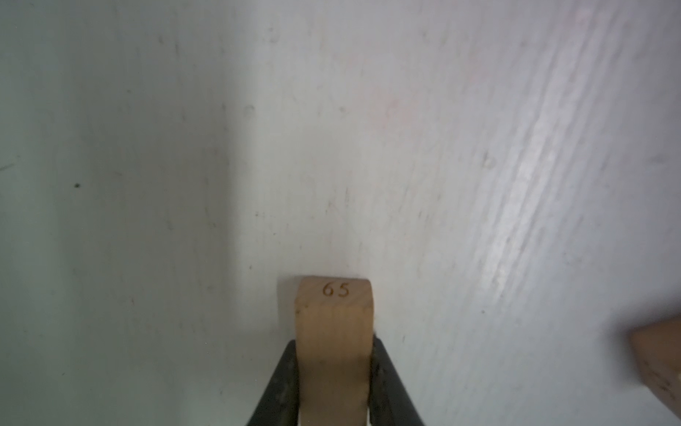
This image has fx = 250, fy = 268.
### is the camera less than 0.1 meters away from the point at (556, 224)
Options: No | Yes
Yes

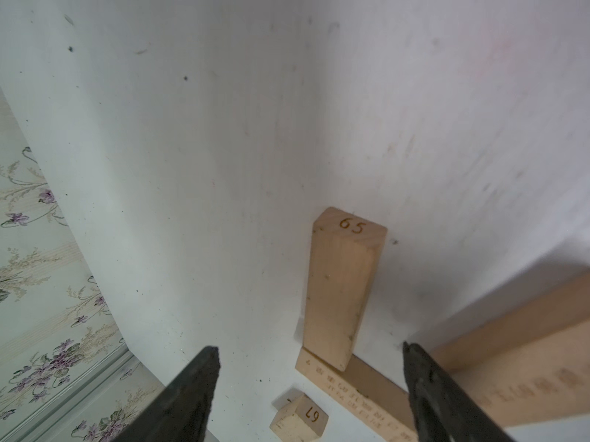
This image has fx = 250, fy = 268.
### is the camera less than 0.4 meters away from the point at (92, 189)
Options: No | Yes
Yes

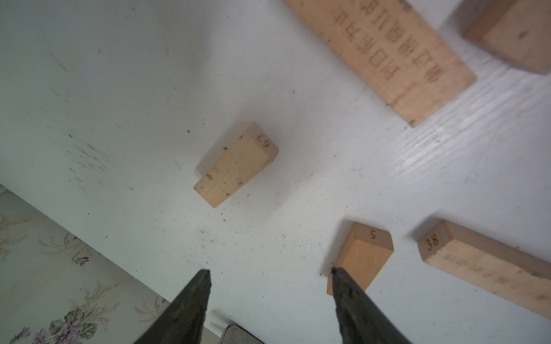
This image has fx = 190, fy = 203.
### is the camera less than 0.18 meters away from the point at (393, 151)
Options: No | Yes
Yes

